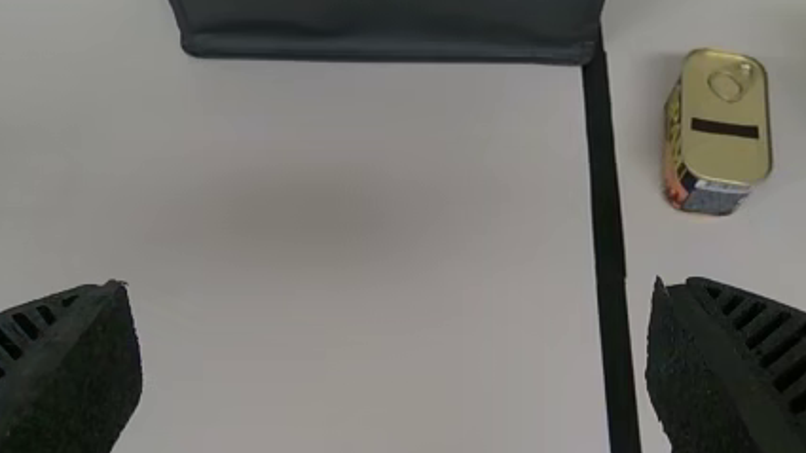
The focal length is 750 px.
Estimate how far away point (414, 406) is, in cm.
43.3
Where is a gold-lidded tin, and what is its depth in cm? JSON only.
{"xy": [717, 110], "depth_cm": 46.7}
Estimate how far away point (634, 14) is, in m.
0.560
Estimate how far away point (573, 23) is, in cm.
51.2
